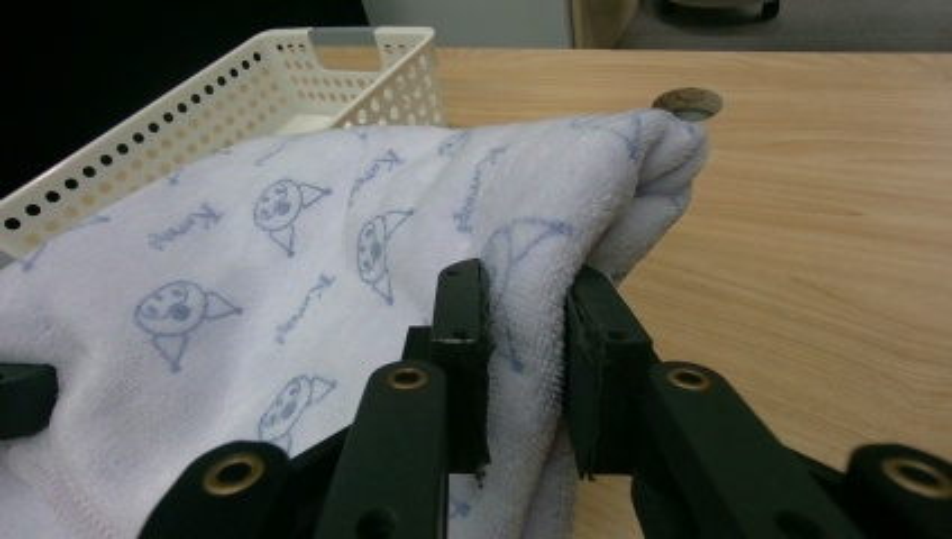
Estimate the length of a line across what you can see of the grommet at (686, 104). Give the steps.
Real span ≈ 4.9 cm
Opposite edges: (652, 104), (721, 104)
Span in the image = 721 − 652 = 69 px
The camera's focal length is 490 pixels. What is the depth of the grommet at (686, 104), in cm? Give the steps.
Depth = focal length × real span / span in the image = 490 × 4.9 / 69 = 34.8 cm
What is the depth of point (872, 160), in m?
0.285
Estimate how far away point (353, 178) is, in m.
0.171
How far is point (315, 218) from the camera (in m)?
0.169
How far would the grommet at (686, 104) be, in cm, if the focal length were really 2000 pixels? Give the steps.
Depth = focal length × real span / span in the image = 2000 × 4.9 / 69 = 142.0 cm
